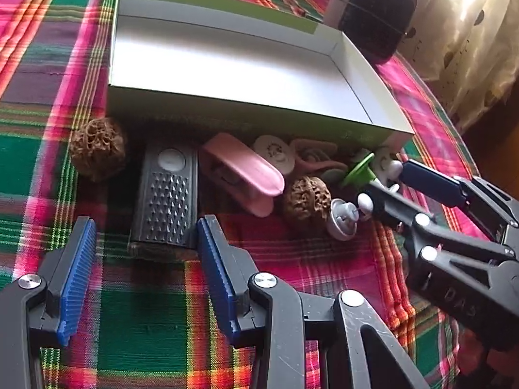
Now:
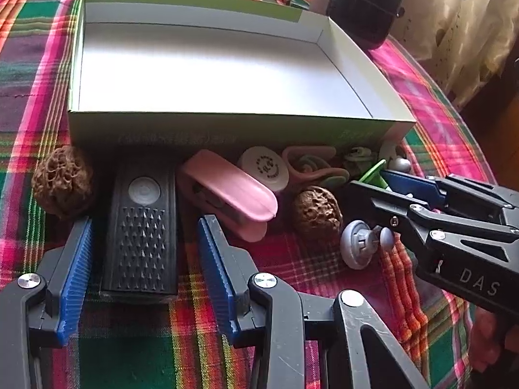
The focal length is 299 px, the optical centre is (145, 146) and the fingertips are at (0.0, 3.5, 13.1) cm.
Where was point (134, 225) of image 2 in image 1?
[162, 187]
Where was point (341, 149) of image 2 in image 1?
[343, 147]
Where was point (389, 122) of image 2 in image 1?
[388, 130]
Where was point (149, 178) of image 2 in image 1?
[175, 150]
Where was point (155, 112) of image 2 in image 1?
[185, 94]
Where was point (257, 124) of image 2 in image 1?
[272, 116]
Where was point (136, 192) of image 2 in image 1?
[164, 160]
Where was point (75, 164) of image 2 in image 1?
[113, 130]
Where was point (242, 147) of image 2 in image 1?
[256, 134]
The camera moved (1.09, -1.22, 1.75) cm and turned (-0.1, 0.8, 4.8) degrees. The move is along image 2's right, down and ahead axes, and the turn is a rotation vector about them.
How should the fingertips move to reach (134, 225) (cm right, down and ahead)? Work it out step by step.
Same point in image 1: (162, 187)
Lens distortion: small
Without the rotation = (162, 187) rotated by (0.1, -0.8, -4.8) degrees = (161, 185)
Disparity in y = 185 − 225 = -40 px
Pixels from centre = 185 − 146 = 39 px
Depth = (focal length × move down − pixels from centre × move ahead) / disparity = (299 × (-1.22) − 39 × 1.75) / (-40) = (-364.78 − 68.25) / (-40) = -433.03 / (-40) = 10.8 cm
Right of the camera = (x − centre x) × depth / focal length = (134 − 145) × 10.8 / 299 = -0.4 cm
Down from the camera = (y − centre y) × depth / focal length = (225 − 146) × 10.8 / 299 = 2.9 cm
Offset = (right, down, depth) − fingertips = (-0.4, 2.9, 10.8) − (0.0, 3.5, 13.1) = (-0.4, -0.6, -2.3) cm
Between the fingers? maybe
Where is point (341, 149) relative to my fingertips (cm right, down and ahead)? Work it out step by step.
Same point in image 1: (343, 147)
Lens distortion: too large to triangulate
Estimated depth ≈ 15.9 cm
Right of the camera ≈ 12.3 cm
Down from the camera ≈ 0.2 cm
Offset = (right, down, depth) − fingertips = (12.3, 0.2, 15.9) − (0.0, 3.5, 13.1) = (12.3, -3.3, 2.8) cm
Between the fingers? no
